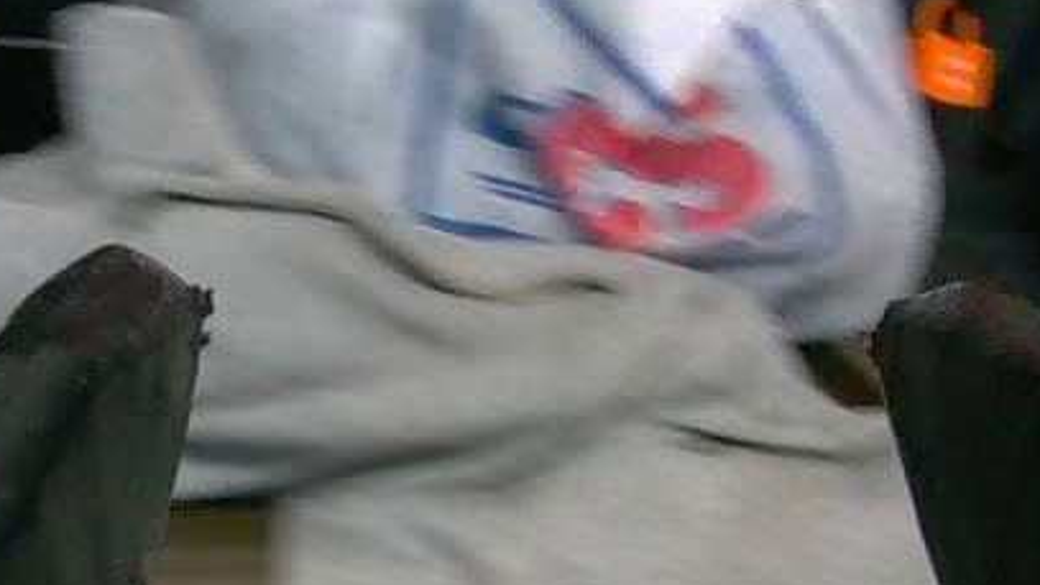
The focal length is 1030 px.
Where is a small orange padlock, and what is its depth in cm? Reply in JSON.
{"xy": [951, 54], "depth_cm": 80.5}
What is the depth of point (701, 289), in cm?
33.4
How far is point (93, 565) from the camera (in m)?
0.073
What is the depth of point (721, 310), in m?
0.330
